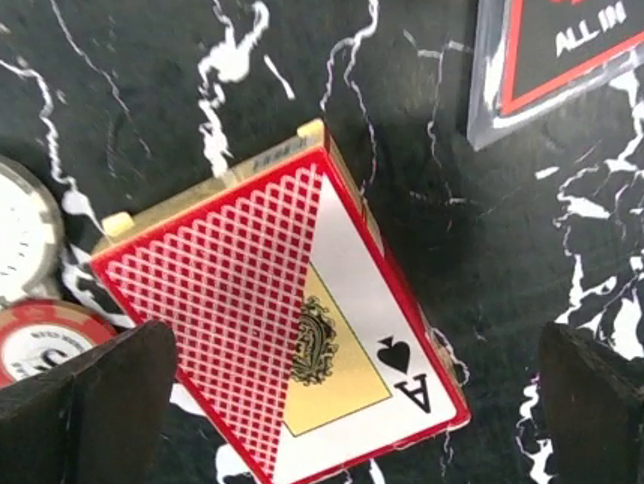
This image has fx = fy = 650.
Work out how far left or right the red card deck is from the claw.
Left 2.0 cm
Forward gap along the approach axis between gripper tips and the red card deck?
1.2 cm
